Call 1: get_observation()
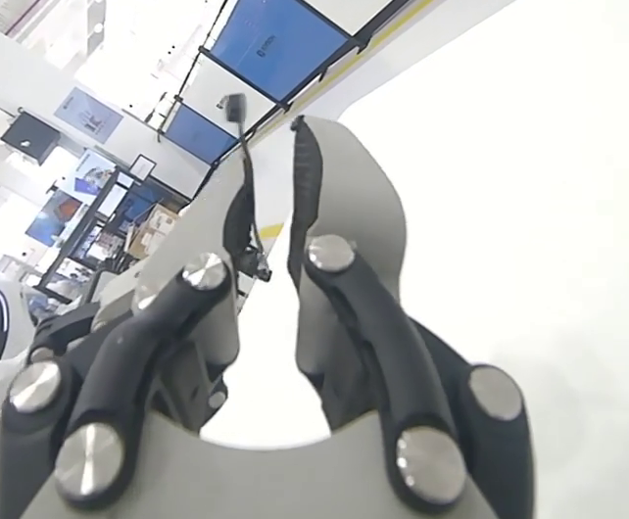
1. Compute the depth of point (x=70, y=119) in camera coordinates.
4.14 metres.
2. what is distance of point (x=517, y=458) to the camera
0.07 metres.
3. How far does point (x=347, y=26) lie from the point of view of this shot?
2.73 metres.
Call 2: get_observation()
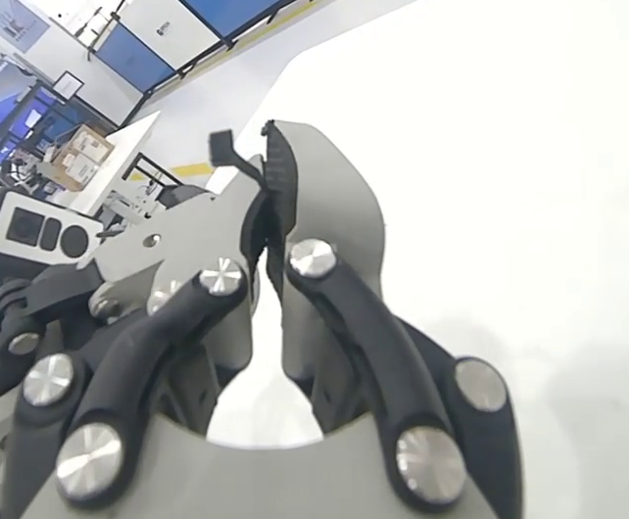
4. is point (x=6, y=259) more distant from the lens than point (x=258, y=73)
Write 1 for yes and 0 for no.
0
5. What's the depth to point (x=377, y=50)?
0.48 metres.
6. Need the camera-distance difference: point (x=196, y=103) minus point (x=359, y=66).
2.70 metres.
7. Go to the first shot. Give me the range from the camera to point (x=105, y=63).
5.13 metres.
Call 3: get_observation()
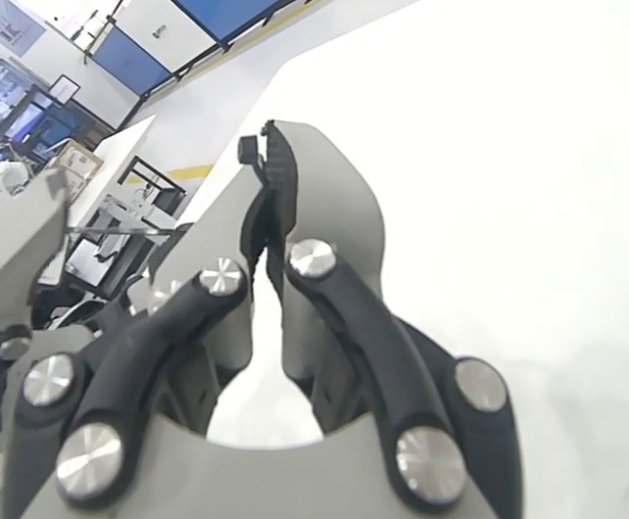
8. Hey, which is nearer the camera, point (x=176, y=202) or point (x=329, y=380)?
Point (x=329, y=380).
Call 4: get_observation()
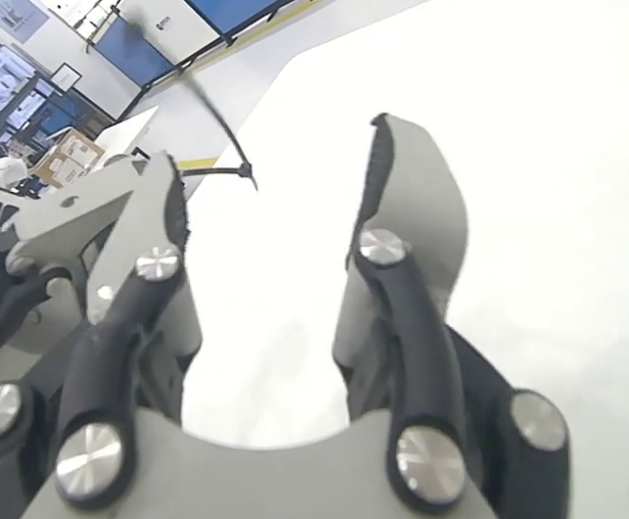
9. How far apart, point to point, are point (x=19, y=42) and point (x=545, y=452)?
4.92 metres.
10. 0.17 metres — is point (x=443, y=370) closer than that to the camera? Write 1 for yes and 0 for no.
1
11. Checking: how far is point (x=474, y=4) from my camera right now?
0.41 metres.
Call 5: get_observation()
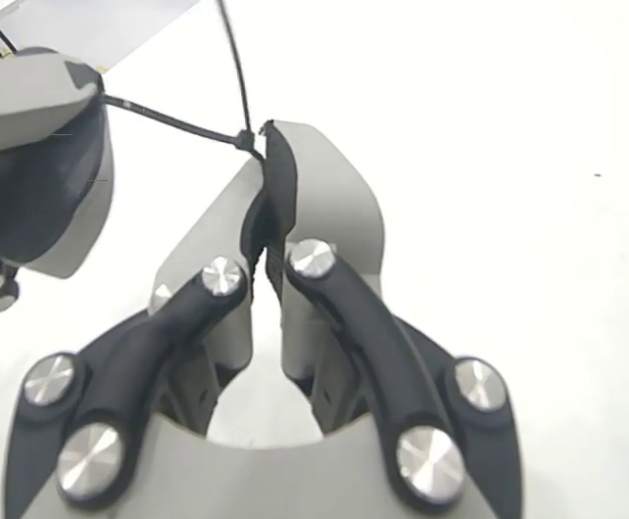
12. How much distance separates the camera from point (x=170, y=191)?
0.36 metres.
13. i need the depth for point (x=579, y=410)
0.21 metres.
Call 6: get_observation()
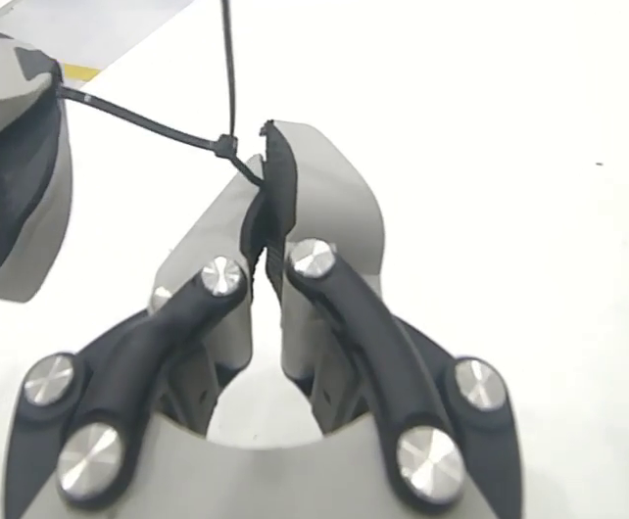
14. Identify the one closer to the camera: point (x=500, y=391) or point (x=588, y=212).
Point (x=500, y=391).
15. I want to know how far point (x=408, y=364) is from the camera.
0.08 metres.
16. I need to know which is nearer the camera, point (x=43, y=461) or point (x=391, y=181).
Point (x=43, y=461).
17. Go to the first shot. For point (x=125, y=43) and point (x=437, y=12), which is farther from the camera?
Point (x=125, y=43).
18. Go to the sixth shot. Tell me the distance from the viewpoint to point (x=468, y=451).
0.07 metres.
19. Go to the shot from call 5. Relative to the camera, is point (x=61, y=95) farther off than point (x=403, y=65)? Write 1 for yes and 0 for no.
0
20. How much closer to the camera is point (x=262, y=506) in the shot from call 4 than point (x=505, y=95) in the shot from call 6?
0.25 metres.
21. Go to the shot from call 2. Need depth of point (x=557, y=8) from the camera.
0.32 metres.
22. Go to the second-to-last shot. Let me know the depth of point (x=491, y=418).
0.07 metres.
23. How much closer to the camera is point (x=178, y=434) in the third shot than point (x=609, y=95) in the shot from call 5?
0.22 metres.
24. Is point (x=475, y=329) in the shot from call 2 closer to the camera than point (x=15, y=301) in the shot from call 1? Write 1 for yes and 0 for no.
1
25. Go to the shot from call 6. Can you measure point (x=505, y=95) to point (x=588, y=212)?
0.11 metres.
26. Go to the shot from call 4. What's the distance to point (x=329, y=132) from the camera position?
0.47 metres.
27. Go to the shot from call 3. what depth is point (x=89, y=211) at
1.45 metres.
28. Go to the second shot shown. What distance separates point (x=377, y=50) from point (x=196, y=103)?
3.04 metres.
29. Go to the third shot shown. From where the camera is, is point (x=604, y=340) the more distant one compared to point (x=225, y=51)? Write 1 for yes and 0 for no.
0
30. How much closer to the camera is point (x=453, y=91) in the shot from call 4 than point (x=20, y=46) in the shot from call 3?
3.26 metres.
